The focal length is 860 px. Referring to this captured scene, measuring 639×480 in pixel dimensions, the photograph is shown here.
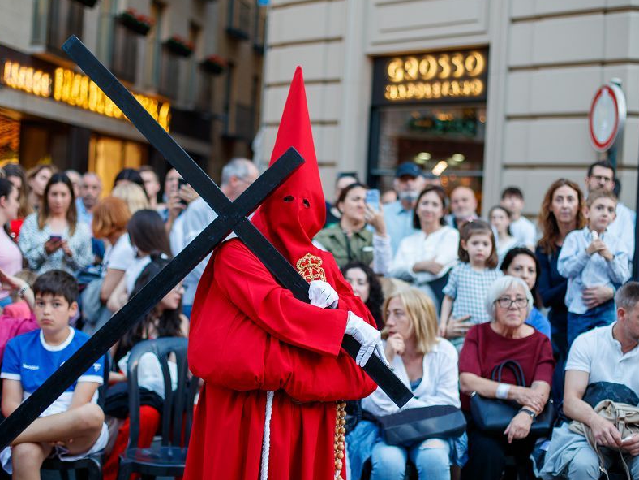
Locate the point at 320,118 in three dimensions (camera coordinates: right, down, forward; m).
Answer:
(0.02, -1.78, 12.73)

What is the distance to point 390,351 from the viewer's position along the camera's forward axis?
221 inches

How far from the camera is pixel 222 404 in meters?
3.73

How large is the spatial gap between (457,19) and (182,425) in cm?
761

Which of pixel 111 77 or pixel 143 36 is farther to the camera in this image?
pixel 143 36

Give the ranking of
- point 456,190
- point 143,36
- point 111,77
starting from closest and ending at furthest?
point 111,77, point 456,190, point 143,36

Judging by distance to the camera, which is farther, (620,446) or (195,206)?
(195,206)

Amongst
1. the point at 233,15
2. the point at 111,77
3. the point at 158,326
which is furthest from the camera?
the point at 233,15

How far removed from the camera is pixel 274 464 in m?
3.67

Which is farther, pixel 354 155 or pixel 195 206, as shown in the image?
pixel 354 155

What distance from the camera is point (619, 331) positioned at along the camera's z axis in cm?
544

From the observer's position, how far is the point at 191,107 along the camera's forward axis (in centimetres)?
2414

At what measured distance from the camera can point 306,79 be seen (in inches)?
508

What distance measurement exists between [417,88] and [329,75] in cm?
137

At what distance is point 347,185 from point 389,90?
471 centimetres

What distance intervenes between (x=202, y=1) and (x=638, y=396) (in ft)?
70.2

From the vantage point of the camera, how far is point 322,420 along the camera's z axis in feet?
12.6

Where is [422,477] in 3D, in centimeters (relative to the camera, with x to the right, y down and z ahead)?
(62, 143, 523)

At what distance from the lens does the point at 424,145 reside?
12.3 meters

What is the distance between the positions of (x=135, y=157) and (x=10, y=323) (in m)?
17.5

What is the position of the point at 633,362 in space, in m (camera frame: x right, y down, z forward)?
(1.96, 0.76, 5.38)

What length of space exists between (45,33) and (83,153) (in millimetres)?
3010

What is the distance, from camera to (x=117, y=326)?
3.41m
